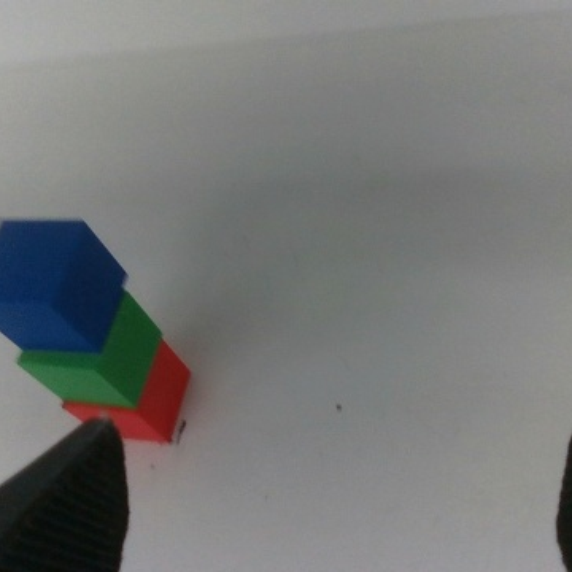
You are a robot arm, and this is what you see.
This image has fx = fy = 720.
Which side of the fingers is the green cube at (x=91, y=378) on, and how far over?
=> left by 12 centimetres
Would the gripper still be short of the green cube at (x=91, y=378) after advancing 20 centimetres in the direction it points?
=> yes
